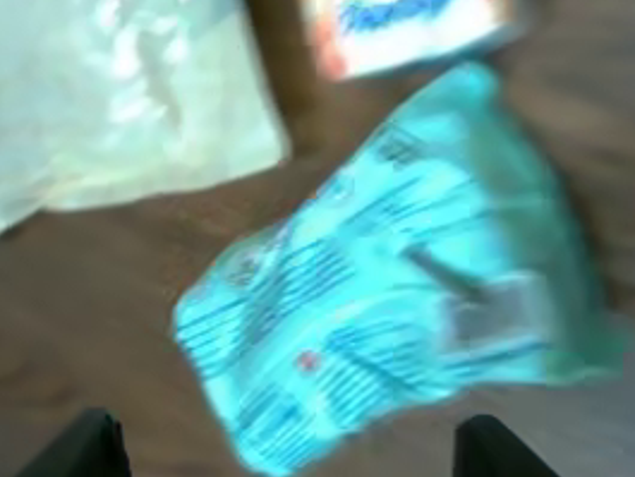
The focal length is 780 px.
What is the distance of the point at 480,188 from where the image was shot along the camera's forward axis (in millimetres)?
182

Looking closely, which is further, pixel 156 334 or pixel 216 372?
pixel 156 334

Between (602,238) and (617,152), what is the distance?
0.071 ft

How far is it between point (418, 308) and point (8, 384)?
24.3 cm

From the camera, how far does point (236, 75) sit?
8.55 inches

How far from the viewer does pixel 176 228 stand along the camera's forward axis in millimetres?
275

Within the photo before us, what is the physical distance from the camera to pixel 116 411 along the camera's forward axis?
12.66 inches

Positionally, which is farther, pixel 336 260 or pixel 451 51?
pixel 336 260

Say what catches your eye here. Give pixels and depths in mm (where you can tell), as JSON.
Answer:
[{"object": "yellowish clear pouch", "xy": [44, 3]}, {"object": "crumpled teal packet", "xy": [389, 303], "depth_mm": 202}]

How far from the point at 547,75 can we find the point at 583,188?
0.095 ft

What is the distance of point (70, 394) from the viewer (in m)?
0.339

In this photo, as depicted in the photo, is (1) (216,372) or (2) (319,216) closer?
(2) (319,216)

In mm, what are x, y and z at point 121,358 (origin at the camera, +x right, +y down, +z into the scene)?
(-78, 47, 311)

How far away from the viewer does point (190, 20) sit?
0.225 metres

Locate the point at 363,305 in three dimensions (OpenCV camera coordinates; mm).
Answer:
(12, 17, 204)

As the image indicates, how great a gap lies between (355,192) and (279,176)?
0.184ft

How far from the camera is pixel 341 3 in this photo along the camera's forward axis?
0.592ft

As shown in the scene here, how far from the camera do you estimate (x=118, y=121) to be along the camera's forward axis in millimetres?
249
